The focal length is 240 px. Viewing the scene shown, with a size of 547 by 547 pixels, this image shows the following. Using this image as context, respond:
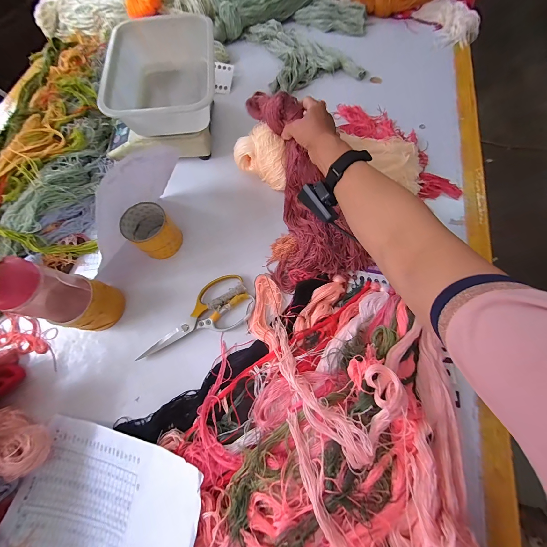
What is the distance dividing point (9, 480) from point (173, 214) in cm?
47.6

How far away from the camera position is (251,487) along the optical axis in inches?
11.99

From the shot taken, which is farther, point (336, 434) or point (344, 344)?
point (344, 344)

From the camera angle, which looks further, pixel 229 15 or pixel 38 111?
pixel 229 15

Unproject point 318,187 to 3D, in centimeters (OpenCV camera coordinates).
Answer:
(6.7, -13.0, 35.8)

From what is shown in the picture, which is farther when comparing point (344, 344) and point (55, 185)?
point (55, 185)

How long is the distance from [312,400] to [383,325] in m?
0.170

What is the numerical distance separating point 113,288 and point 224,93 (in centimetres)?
56.2

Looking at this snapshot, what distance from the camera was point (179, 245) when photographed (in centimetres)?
48.0

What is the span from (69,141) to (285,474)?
72.9 cm

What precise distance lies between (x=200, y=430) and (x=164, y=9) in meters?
1.000

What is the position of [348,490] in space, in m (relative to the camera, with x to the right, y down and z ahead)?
(0.091, 0.262, 0.292)

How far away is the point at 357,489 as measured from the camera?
0.294 meters

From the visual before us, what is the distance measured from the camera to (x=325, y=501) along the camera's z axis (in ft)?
0.941

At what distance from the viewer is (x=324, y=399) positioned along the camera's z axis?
332mm

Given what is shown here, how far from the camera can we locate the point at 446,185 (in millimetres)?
502

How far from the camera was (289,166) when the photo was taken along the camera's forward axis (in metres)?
0.457

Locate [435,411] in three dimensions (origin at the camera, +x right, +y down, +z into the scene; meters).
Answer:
(0.241, 0.205, 0.357)

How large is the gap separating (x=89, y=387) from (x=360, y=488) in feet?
1.419

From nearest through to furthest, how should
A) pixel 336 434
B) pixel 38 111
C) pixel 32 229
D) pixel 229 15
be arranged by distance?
pixel 336 434, pixel 32 229, pixel 38 111, pixel 229 15

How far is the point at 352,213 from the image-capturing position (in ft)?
1.057

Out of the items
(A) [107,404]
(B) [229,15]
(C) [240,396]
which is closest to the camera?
(C) [240,396]

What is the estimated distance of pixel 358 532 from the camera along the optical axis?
0.928 feet
